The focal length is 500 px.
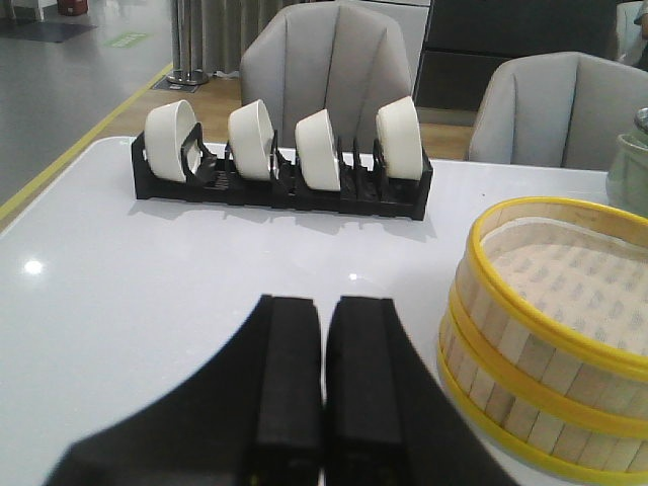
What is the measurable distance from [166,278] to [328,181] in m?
0.253

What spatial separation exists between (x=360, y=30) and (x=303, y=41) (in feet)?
0.554

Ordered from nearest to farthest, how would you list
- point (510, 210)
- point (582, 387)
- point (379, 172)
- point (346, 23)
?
point (582, 387)
point (510, 210)
point (379, 172)
point (346, 23)

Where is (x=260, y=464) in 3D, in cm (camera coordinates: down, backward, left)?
(3.4, -7.0, 0.9)

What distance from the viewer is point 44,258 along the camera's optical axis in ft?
1.821

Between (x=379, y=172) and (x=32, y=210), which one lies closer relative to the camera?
(x=32, y=210)

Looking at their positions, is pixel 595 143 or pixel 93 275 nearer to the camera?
pixel 93 275

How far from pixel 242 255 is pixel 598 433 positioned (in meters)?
0.394

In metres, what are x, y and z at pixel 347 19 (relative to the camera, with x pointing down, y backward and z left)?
(-0.583, -1.449, -0.066)

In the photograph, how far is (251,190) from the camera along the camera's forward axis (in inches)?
27.05

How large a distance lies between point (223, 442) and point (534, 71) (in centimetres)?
112.4

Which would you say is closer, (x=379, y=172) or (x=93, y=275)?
(x=93, y=275)

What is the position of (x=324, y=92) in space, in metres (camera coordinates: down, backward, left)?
(-0.388, -1.507, 0.001)

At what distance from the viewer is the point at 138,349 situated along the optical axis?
0.452 meters

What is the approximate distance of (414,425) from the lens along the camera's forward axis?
7.5 cm

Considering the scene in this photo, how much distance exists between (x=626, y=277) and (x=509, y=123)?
635 mm

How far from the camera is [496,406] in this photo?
1.283ft

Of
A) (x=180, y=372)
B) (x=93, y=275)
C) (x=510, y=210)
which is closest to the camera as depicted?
(x=180, y=372)

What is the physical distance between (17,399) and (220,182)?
1.257 ft

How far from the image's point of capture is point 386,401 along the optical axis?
80mm

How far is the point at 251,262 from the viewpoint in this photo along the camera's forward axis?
58.4 centimetres

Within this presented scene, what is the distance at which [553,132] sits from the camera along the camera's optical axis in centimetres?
106.4

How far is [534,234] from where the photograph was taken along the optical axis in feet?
1.608
